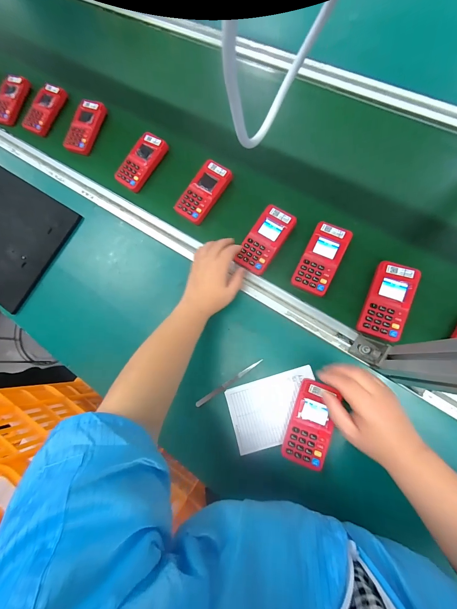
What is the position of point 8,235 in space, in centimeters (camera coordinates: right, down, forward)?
(-46.3, -14.6, 57.4)

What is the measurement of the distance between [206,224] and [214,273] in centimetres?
14.5

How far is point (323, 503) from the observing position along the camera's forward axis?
1.742ft

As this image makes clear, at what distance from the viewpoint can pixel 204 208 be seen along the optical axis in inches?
20.62

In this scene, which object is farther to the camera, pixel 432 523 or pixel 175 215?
pixel 175 215

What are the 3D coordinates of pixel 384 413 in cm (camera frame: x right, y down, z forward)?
(17.3, 12.0, 30.1)

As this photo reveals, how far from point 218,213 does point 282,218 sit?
123 millimetres

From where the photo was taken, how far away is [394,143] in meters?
0.53

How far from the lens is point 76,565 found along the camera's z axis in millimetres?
162

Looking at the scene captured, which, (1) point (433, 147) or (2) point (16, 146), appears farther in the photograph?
(2) point (16, 146)

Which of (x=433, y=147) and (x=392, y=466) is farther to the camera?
(x=433, y=147)

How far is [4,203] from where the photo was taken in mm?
589

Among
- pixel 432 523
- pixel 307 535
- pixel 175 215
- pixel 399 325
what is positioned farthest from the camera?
pixel 175 215

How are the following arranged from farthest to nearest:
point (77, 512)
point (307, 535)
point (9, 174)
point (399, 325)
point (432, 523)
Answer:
1. point (9, 174)
2. point (399, 325)
3. point (432, 523)
4. point (307, 535)
5. point (77, 512)

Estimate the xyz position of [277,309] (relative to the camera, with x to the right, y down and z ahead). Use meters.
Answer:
(0.086, 0.009, 0.478)

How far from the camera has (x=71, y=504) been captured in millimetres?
193

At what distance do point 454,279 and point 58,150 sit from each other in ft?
2.69

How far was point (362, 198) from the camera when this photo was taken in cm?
50.4

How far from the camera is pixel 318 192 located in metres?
0.53

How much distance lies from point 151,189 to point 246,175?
20.1 centimetres

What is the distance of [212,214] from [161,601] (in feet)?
1.65

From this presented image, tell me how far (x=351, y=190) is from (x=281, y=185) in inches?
5.10

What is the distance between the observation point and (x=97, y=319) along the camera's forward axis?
20.98 inches
